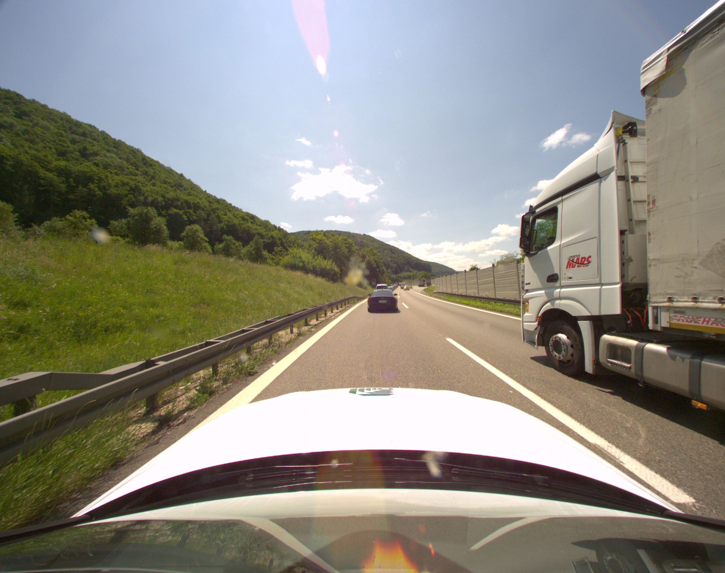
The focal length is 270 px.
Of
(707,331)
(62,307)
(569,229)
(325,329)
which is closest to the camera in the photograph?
(707,331)

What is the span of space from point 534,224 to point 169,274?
14.4 m

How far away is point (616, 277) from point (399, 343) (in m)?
4.76

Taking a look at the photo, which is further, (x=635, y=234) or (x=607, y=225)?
(x=607, y=225)

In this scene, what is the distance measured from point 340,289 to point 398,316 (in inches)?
1068

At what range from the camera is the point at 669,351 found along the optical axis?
2977mm

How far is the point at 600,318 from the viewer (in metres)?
3.91

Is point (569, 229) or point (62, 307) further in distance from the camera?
point (62, 307)

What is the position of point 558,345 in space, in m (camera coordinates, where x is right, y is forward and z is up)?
(3.36, 4.78, -1.06)

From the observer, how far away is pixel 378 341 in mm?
7821

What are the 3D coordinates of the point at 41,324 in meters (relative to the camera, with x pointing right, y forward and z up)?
(-6.81, 5.67, -0.81)

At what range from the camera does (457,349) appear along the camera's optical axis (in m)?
6.45

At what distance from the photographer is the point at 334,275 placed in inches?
2241

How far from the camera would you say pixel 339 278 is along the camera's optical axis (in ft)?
189

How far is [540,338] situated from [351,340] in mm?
4633

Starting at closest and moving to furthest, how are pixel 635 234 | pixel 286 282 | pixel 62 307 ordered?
pixel 635 234 → pixel 62 307 → pixel 286 282

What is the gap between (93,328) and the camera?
6.46 meters

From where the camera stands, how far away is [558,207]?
4847 millimetres

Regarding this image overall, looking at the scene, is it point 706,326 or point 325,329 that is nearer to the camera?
point 706,326

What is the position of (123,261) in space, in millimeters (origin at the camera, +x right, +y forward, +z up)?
(-9747, 10829, 921)

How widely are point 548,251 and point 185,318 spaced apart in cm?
1067

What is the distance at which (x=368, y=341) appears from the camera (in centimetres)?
763

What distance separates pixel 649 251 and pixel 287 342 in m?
7.25
